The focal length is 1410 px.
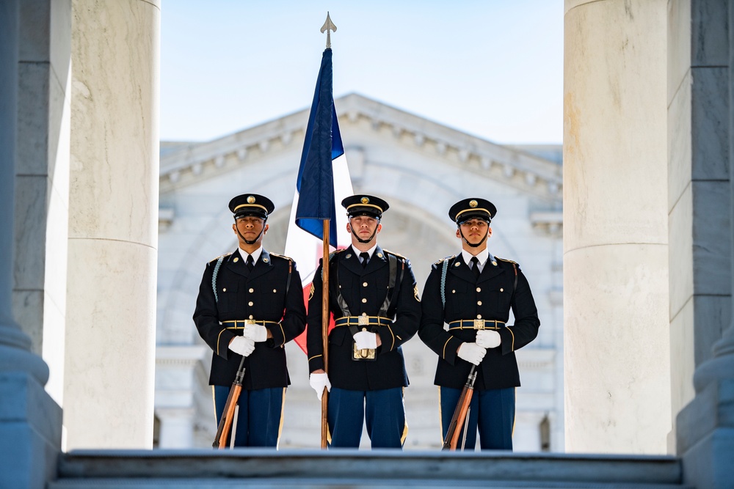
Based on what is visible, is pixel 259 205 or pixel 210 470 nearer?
pixel 210 470

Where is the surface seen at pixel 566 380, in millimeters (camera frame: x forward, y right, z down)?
(13844, 1954, 1332)

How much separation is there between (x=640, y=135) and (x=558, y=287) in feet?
65.6

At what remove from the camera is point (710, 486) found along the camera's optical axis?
904 cm

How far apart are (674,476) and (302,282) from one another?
16.3 feet

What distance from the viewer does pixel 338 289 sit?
12305 mm

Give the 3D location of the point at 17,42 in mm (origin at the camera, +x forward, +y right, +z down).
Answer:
(10523, -2607, -1510)

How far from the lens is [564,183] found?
14.4 metres

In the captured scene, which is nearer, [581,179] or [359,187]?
[581,179]

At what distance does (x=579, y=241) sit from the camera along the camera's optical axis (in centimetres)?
1388

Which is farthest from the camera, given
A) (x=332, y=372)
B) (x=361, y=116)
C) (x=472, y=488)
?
(x=361, y=116)

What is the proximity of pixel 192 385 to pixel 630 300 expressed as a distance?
21022 millimetres

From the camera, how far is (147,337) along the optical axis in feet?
44.7

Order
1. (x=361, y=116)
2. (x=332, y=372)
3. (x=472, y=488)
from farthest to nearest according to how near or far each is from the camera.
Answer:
(x=361, y=116), (x=332, y=372), (x=472, y=488)

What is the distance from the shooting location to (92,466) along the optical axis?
9680mm

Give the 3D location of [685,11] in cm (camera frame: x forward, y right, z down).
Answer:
(1084, 245, -179)

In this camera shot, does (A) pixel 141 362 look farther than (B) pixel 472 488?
Yes

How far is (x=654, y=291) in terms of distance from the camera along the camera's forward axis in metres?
13.5

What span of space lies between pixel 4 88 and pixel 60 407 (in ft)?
7.76

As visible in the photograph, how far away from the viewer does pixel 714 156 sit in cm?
1050

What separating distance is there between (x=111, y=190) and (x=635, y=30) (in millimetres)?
5397

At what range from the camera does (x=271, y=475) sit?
945 centimetres

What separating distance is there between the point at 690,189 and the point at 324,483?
355 cm
